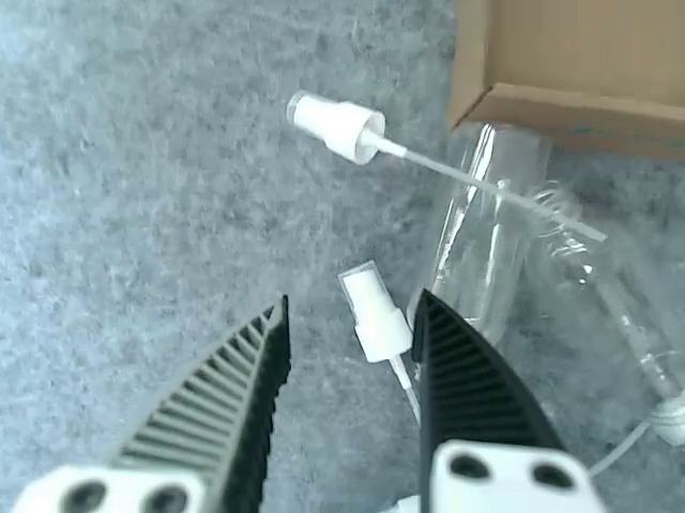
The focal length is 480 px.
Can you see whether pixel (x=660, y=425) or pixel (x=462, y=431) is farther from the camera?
pixel (x=660, y=425)
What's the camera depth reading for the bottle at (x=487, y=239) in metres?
0.210 metres
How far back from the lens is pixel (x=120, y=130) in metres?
0.227 metres
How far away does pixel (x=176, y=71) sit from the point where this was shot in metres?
0.227 metres
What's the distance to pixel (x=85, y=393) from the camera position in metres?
0.224 metres
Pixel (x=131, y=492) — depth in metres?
0.070 metres
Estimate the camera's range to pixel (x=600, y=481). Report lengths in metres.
0.214 metres
